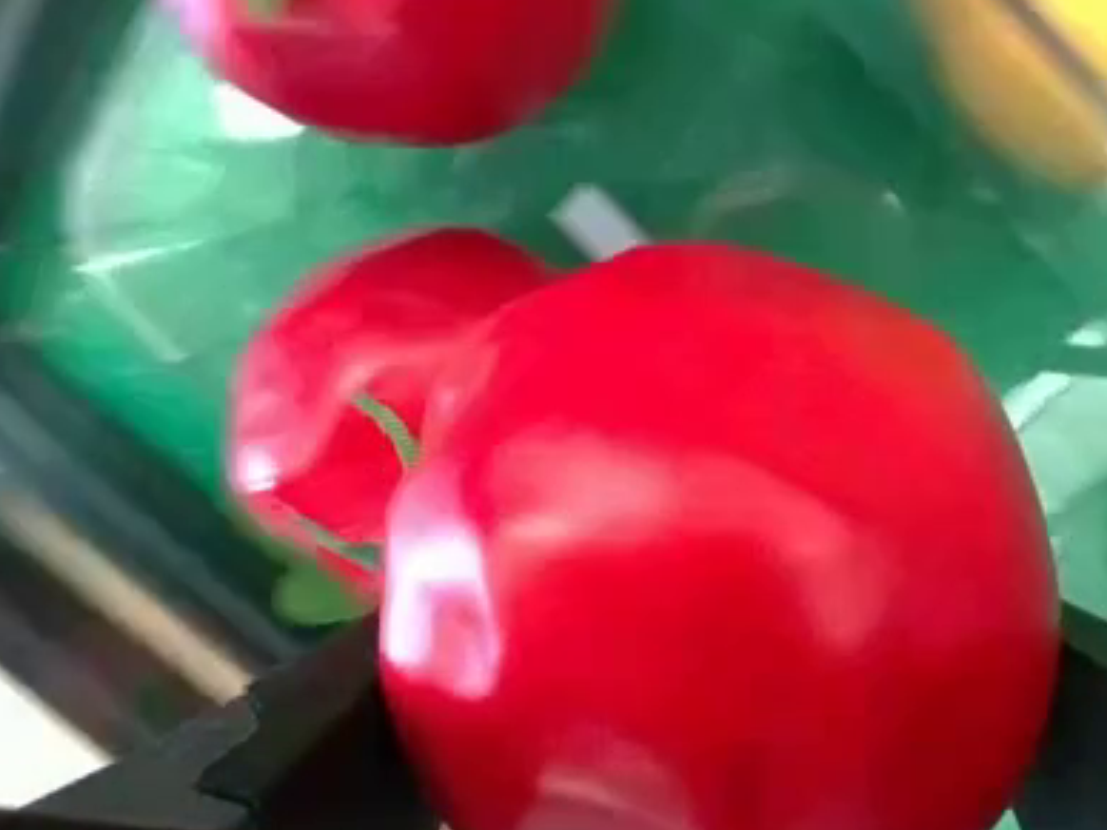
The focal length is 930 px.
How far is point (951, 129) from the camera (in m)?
0.16
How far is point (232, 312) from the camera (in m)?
0.20
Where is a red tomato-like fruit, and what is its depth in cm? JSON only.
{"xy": [723, 643], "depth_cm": 6.9}
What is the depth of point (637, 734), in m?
0.07
